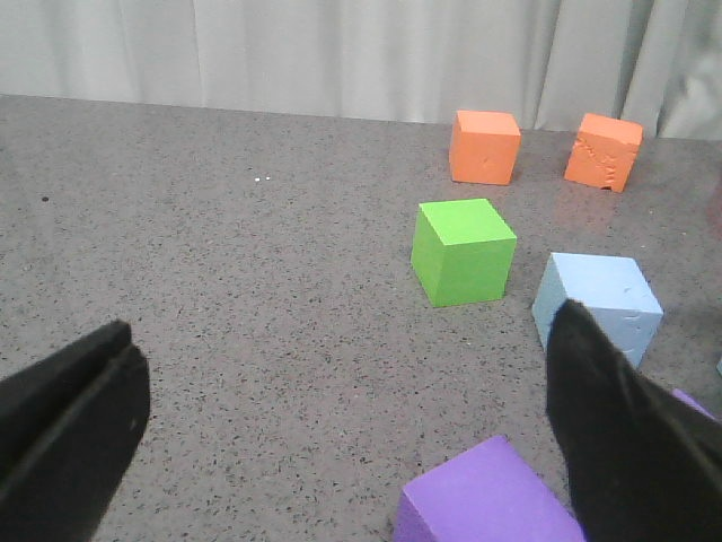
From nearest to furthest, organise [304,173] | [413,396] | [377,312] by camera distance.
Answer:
1. [413,396]
2. [377,312]
3. [304,173]

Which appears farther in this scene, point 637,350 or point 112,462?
point 637,350

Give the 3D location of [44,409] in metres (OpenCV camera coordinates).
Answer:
(-0.040, 0.020, 0.070)

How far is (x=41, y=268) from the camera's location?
45.4 cm

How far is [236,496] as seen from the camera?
307 mm

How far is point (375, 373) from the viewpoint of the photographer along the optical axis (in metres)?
0.38

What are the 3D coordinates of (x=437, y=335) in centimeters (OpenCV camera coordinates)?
(5.6, 6.8, 41.6)

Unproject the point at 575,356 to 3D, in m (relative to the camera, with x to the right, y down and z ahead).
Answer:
(0.035, 0.018, 0.092)

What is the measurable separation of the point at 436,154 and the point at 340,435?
0.41 metres

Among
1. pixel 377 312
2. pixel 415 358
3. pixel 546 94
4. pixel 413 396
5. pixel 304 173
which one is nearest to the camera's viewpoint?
pixel 413 396

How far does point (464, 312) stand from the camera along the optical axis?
43.9cm

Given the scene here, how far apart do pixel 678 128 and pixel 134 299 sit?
0.70m

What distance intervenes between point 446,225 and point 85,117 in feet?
1.66

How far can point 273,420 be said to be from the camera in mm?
348

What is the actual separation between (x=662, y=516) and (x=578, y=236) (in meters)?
0.50

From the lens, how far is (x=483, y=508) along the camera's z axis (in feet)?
0.81

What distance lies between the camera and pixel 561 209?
576 mm

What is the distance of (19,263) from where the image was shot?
45.8 cm

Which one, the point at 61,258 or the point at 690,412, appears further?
the point at 61,258

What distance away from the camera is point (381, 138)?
2.277 feet

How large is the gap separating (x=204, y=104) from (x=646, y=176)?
55.6cm

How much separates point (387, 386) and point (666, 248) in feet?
1.06
